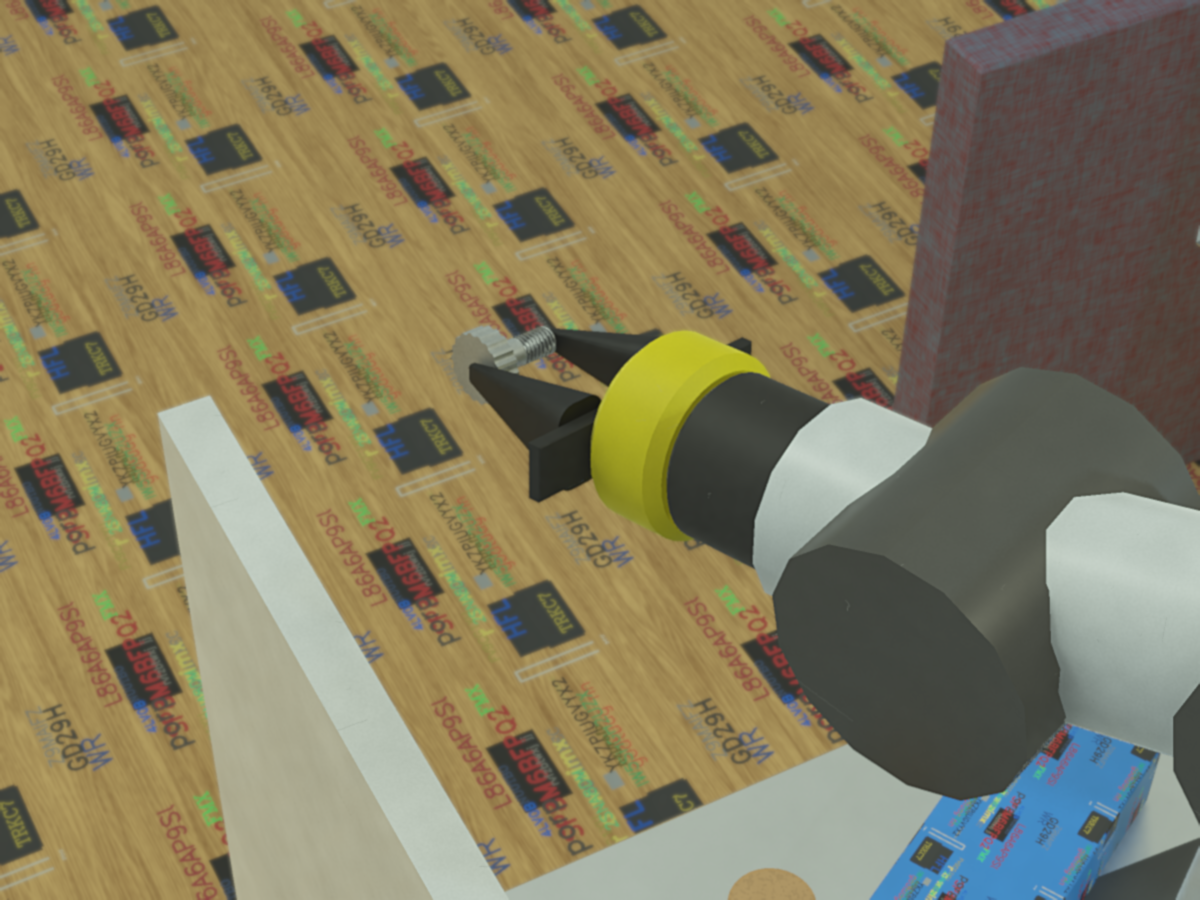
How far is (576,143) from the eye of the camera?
9.938ft

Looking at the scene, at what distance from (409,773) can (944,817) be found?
0.455 m

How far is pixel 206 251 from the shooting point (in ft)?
9.425

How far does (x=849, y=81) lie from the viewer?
10.264ft

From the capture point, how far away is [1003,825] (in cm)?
113.4

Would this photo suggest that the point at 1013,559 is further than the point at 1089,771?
No

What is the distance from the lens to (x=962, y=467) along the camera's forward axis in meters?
0.753

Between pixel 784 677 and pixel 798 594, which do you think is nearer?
pixel 798 594

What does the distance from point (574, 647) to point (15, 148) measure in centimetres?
106.9

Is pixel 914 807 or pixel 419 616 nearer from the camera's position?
pixel 914 807

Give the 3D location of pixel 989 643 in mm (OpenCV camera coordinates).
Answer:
(116, 57, 712)

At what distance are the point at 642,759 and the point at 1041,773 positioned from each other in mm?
1216

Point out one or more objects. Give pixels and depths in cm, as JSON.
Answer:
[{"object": "bolt", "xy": [498, 352], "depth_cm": 89.5}]

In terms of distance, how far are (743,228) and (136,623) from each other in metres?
0.911

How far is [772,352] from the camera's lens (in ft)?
9.065

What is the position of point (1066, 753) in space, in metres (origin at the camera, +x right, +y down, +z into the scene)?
(0.226, 0.147, 1.165)

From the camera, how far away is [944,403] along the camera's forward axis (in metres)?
2.341

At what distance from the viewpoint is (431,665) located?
2.430 meters
